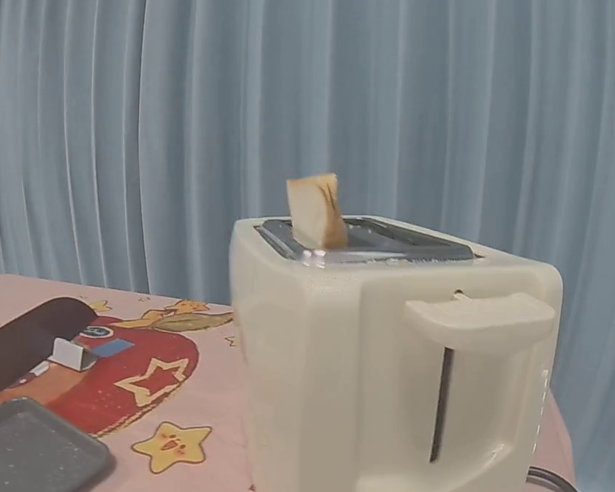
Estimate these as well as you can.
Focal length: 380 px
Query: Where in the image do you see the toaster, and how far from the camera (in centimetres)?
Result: (x=386, y=376), 11 cm
